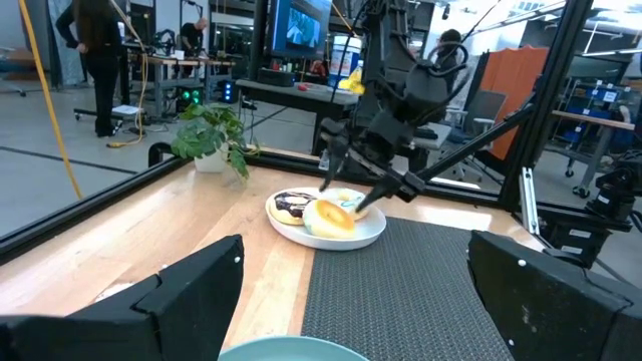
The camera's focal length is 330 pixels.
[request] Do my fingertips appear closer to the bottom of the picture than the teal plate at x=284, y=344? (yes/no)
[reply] no
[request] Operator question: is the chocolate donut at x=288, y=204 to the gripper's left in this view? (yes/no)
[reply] yes
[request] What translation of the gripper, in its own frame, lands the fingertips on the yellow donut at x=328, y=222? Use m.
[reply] 0.004 m to the left / 0.161 m down / 0.334 m forward
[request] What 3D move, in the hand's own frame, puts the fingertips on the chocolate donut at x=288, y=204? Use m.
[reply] 0.067 m to the left / 0.150 m down / 0.377 m forward
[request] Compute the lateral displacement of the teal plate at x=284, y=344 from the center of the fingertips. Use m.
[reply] 0.045 m to the left
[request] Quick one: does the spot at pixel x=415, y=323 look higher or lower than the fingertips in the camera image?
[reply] lower
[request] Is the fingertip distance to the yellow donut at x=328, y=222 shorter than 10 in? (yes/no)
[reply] no
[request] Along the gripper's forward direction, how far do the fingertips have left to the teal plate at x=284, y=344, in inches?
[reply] 4.7 in
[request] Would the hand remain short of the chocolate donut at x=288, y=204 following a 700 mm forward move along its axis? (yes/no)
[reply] no
